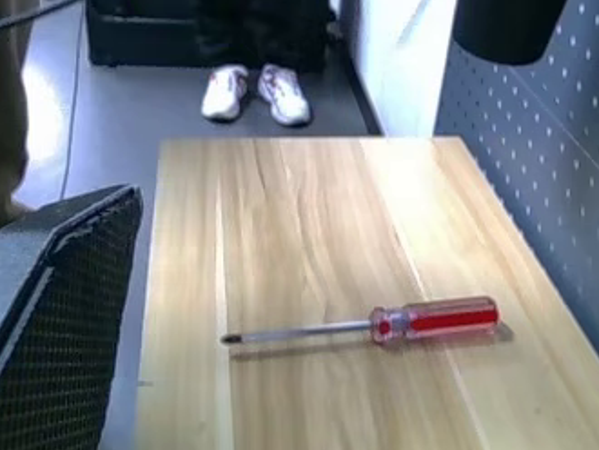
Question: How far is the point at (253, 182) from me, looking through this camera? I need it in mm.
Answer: around 610 mm

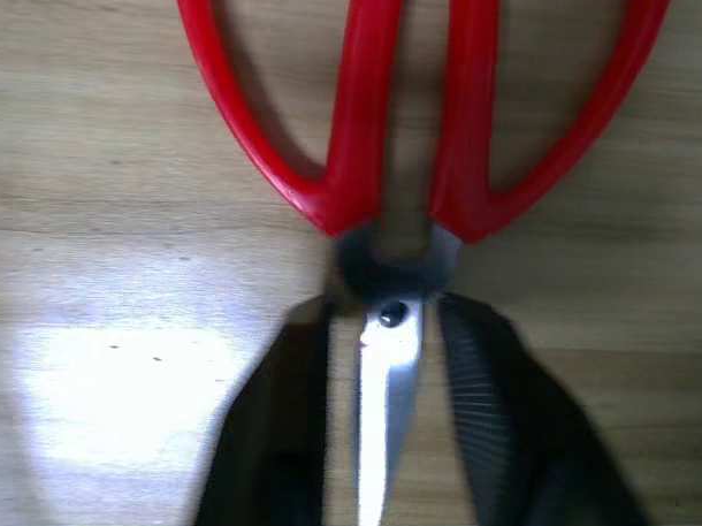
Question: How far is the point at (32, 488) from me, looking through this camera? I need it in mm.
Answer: around 112 mm

